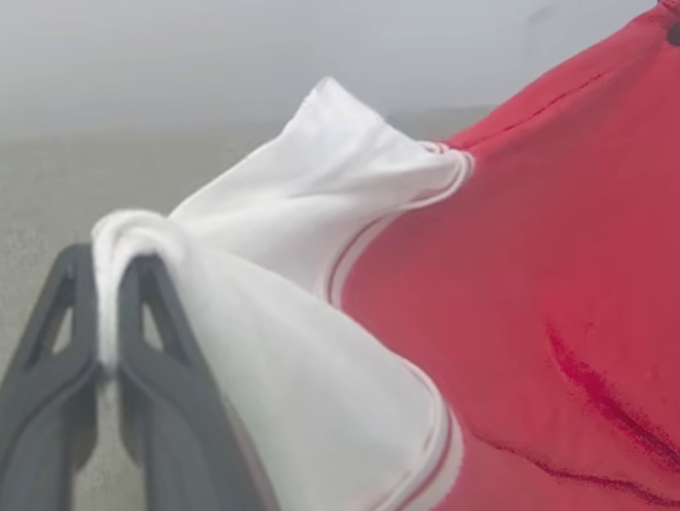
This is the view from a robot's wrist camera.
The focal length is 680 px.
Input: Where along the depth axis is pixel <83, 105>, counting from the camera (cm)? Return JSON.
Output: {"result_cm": 67.2}
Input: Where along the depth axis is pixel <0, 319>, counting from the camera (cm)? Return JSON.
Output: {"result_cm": 33.1}
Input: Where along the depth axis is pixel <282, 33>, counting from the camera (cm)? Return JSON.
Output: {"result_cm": 74.7}
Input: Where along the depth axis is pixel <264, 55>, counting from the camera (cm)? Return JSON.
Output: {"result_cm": 75.5}
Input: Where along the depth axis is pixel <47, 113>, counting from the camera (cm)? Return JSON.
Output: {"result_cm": 65.6}
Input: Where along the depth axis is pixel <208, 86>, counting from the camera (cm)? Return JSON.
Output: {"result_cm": 74.3}
